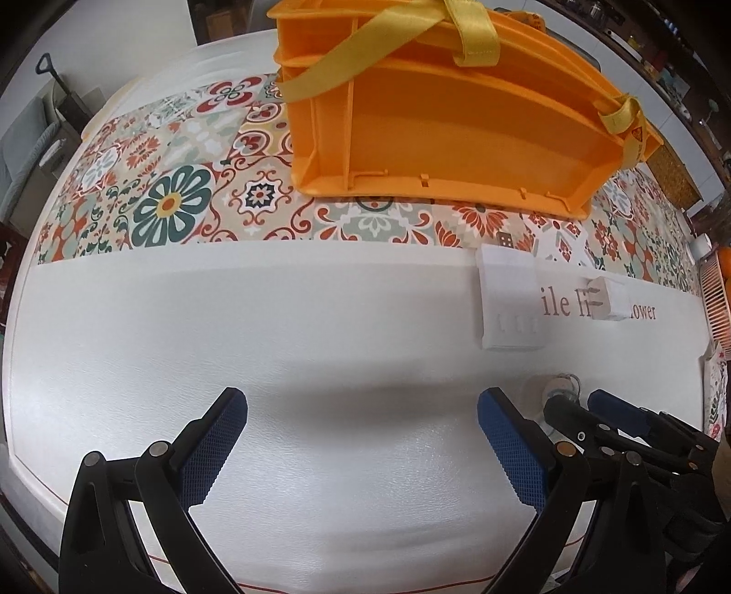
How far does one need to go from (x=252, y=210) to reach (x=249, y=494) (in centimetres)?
20.2

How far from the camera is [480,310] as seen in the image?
0.19 metres

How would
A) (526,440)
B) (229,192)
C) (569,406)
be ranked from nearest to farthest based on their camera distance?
1. (526,440)
2. (569,406)
3. (229,192)

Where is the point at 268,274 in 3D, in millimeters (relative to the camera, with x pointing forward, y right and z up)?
(182, -63, 24)

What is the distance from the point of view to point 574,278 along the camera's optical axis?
8.00 inches

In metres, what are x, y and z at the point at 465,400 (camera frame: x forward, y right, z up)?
(0.167, 0.067, -0.058)

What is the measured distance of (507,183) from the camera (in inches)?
7.77

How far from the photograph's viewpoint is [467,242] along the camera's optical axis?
0.20 m

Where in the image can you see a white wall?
(114, 41)

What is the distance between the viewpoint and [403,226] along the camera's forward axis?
7.90 inches

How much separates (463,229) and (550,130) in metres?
0.11

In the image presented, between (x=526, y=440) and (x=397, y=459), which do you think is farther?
(x=397, y=459)

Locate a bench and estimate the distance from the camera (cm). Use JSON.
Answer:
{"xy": [320, 320], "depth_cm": 17.6}

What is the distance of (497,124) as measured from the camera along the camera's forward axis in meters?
0.14

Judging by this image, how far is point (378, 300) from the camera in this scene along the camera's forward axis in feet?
0.60

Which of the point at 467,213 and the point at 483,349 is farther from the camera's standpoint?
the point at 467,213

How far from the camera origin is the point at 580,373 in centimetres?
17.7

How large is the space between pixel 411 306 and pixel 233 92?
0.35 meters

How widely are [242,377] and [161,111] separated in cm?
39.9
